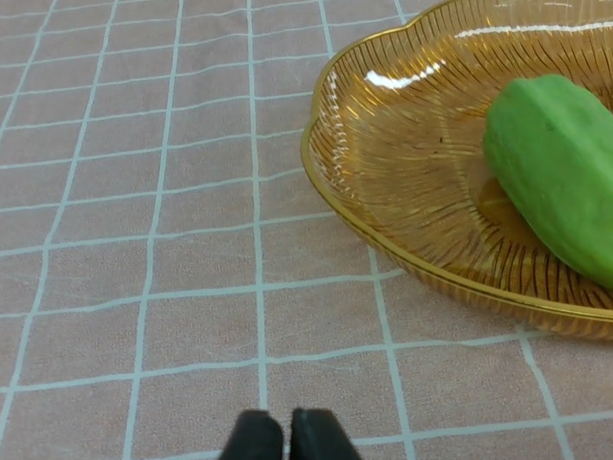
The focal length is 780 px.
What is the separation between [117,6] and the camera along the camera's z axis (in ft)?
1.84

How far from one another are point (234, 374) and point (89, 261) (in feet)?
0.32

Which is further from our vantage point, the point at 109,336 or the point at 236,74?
the point at 236,74

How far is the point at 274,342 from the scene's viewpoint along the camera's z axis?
29.6 cm

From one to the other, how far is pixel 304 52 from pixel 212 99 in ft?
0.23

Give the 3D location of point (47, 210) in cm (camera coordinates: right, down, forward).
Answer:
(-12.6, -0.9, 37.7)

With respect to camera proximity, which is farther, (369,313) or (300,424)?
(369,313)

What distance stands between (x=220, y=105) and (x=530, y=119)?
18.5 cm

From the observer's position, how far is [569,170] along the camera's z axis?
0.957ft

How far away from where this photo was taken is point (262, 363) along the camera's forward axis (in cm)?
28.8

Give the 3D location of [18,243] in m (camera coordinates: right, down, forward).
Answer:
(-0.133, 0.006, 0.358)

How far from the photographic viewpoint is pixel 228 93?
45.0 cm

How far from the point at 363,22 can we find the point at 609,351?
0.957 ft

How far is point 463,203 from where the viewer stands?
351 millimetres

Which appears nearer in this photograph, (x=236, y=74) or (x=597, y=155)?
(x=597, y=155)

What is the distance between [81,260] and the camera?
344 mm

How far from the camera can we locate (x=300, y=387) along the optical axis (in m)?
0.28

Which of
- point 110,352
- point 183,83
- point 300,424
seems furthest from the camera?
point 183,83

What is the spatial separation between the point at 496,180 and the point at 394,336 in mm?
106

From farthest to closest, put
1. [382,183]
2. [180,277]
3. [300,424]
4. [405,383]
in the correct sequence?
1. [382,183]
2. [180,277]
3. [405,383]
4. [300,424]

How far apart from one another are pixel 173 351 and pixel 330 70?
15.9 cm

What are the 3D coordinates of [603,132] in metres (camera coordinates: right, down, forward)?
(0.110, -0.036, 0.301)

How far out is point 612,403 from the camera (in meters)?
0.26
